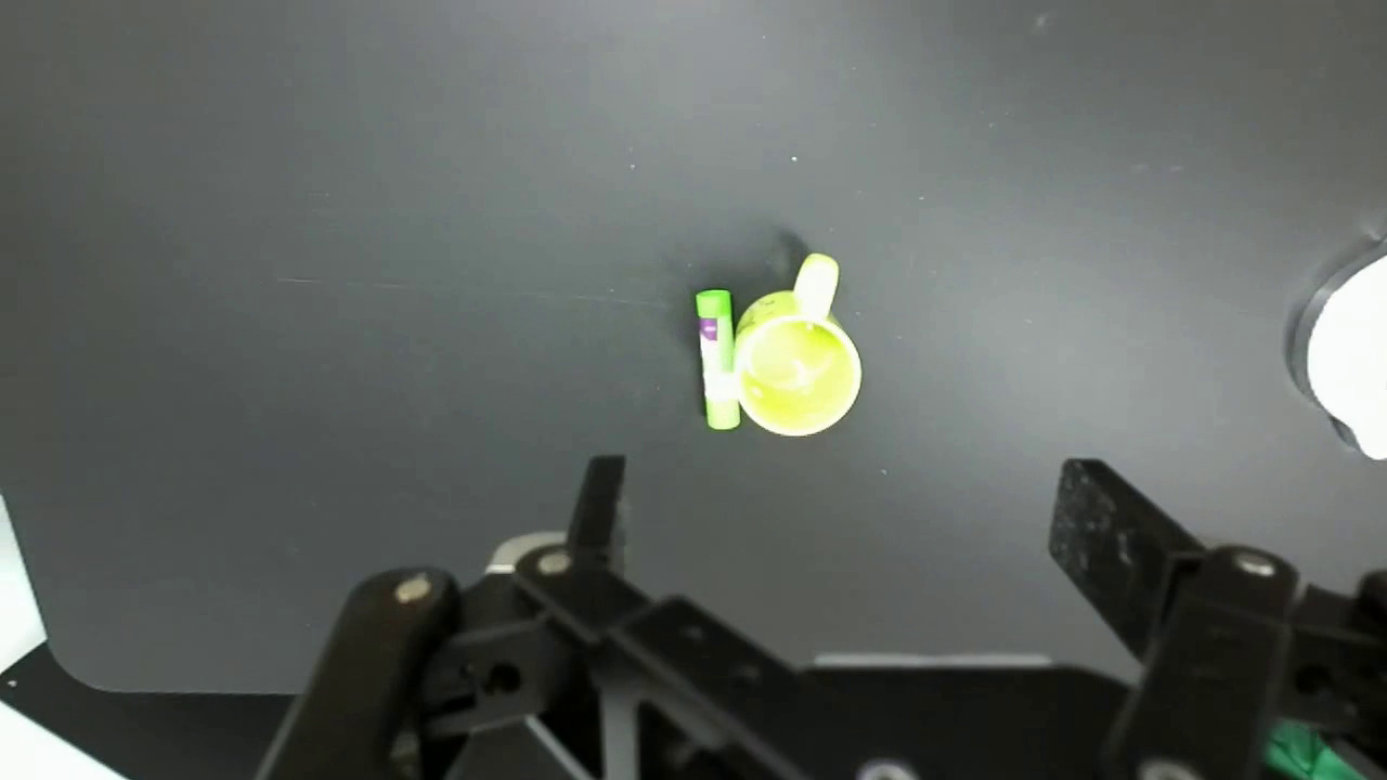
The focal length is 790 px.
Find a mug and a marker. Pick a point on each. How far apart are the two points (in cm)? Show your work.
Mug: at (801, 379), depth ≈ 63.0 cm
Marker: at (720, 356), depth ≈ 61.7 cm
Offset across the image ≈ 6.7 cm
Depth offset = 63.0 - 61.7 = 1.3 cm
Distance = √(offset across the image² + depth offset²) = √(6.7² + 1.3²) = 6.8 cm
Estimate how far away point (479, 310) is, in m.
0.639
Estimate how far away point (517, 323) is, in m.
0.642
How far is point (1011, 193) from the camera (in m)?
0.598
